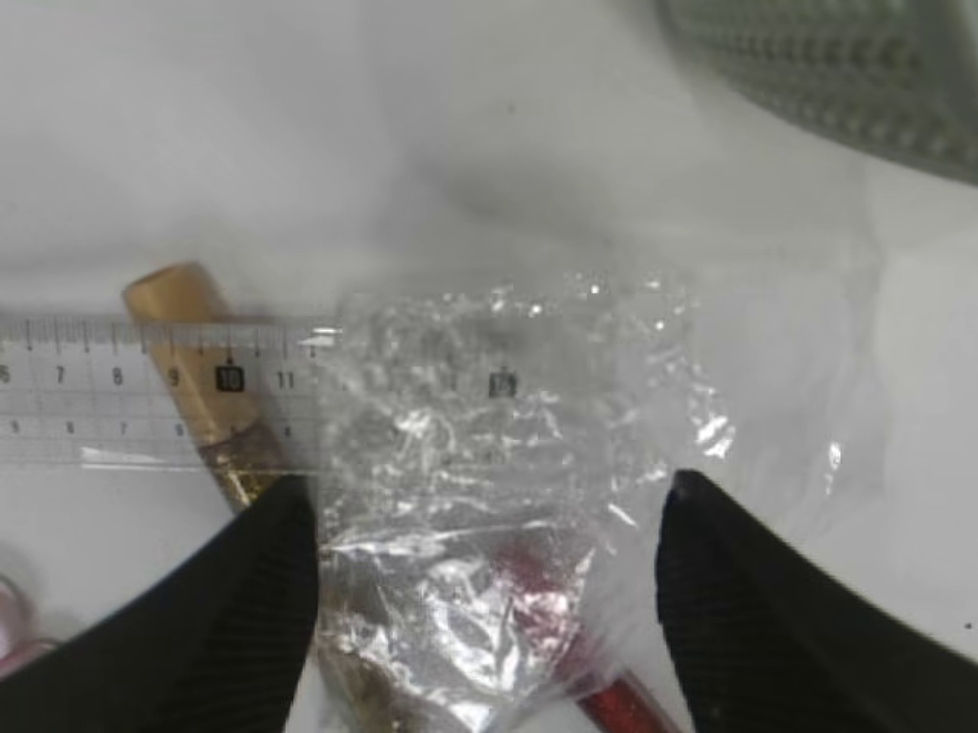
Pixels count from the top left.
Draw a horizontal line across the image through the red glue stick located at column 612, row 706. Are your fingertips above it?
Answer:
Yes.
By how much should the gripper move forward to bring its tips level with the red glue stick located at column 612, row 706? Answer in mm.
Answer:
29 millimeters more.
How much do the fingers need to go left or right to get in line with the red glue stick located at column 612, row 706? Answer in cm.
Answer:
3.1 centimeters right or so.
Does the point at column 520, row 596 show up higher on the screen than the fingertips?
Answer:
No.
